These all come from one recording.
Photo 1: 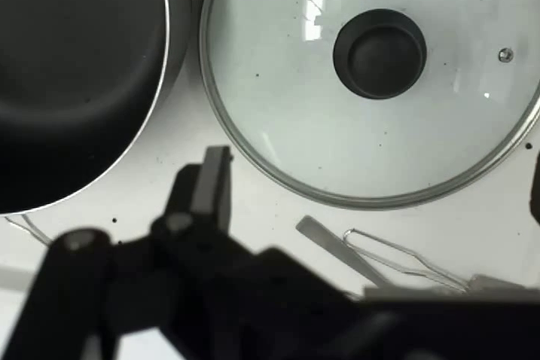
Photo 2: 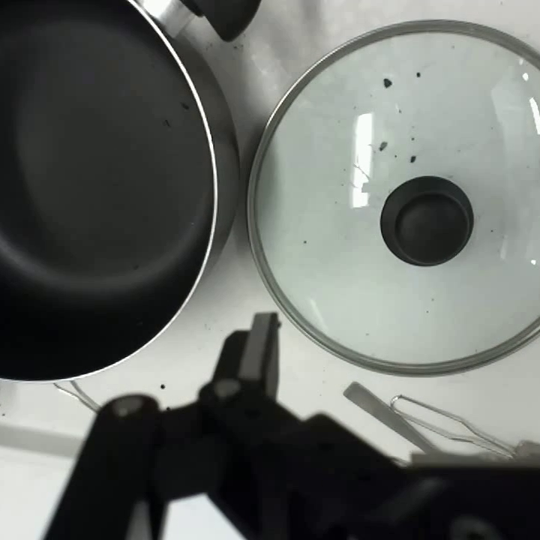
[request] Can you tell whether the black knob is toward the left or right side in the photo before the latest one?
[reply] Right.
